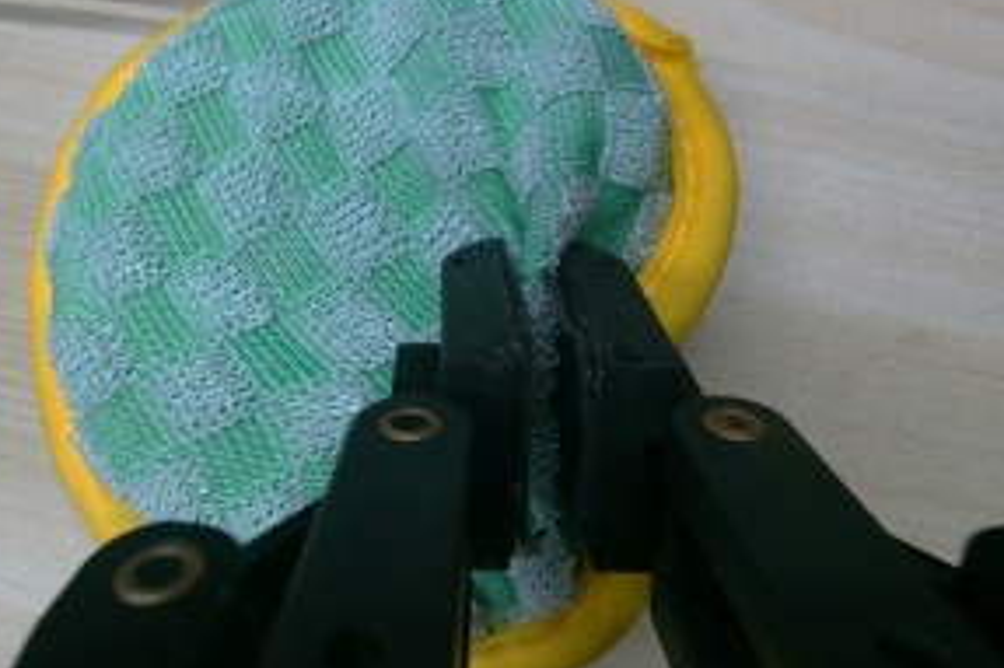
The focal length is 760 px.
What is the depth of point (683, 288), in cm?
10.9
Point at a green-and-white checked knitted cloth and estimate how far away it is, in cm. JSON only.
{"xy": [264, 281], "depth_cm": 10.1}
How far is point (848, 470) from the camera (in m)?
0.122
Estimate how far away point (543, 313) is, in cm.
9.5
